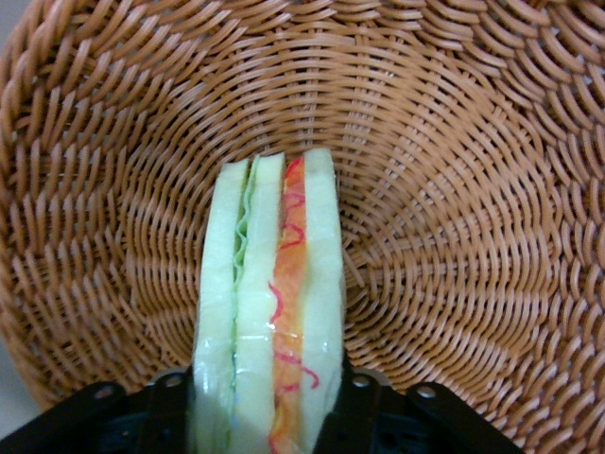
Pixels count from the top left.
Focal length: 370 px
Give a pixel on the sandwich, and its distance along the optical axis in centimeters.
(270, 303), 11.9 centimeters
